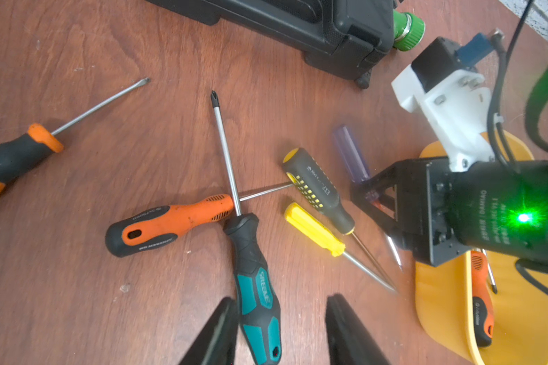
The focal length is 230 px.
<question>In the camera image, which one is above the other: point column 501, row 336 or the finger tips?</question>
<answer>In the camera image, the finger tips are above point column 501, row 336.</answer>
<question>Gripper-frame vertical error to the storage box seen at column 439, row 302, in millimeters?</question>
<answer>In the gripper frame, the vertical correction needed to align with the storage box seen at column 439, row 302 is 131mm down.</answer>
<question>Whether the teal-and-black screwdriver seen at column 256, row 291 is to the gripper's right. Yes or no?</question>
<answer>No</answer>
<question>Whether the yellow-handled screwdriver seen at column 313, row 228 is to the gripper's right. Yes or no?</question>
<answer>Yes</answer>
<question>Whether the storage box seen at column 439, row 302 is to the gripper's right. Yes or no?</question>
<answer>Yes</answer>
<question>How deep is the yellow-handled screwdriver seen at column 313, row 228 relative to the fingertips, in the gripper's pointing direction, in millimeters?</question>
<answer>107mm or so.</answer>
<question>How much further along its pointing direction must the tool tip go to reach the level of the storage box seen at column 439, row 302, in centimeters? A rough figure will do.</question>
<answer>Roughly 9cm ahead of the tips.</answer>
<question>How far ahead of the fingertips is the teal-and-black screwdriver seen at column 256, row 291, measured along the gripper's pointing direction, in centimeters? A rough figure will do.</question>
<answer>That'd be 5cm.</answer>
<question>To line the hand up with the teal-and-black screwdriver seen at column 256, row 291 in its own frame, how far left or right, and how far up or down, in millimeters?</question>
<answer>Move the gripper 20mm to the left and 64mm down.</answer>
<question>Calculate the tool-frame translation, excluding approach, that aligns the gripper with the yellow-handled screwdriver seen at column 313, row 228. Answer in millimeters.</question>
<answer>The alignment correction needed for the yellow-handled screwdriver seen at column 313, row 228 in the gripper frame is 27mm to the right and 52mm down.</answer>
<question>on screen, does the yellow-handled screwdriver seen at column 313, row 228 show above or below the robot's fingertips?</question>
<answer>The yellow-handled screwdriver seen at column 313, row 228 appears above the robot's fingertips in the frame.</answer>
